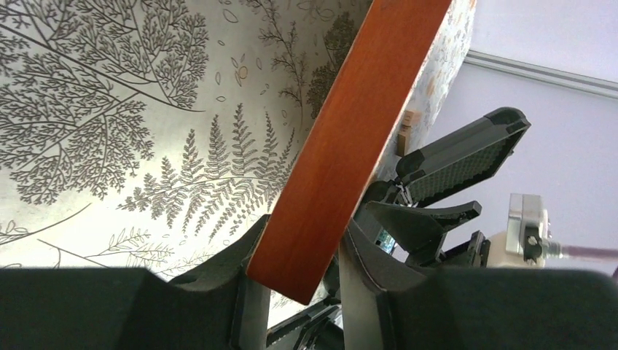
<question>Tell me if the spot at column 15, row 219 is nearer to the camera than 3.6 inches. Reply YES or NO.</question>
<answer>NO</answer>
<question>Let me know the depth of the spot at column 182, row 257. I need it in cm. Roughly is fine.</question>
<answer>21</answer>
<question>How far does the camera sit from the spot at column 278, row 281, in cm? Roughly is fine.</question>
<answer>9</answer>
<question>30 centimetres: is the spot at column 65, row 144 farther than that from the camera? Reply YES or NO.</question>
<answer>NO</answer>
